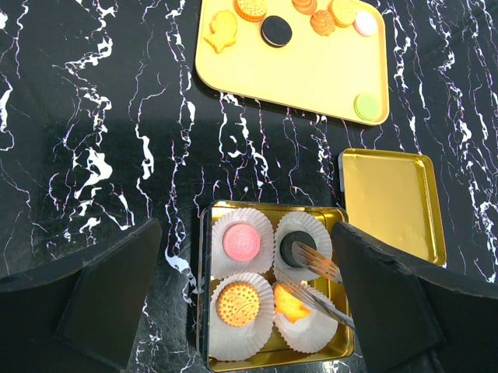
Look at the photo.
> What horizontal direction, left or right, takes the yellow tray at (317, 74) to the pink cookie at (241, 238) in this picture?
left
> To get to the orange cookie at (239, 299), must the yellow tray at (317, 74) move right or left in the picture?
left
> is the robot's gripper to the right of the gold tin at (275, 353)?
no
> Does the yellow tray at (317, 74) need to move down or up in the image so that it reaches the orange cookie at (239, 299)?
down
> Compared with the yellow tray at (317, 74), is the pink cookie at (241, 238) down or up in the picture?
down
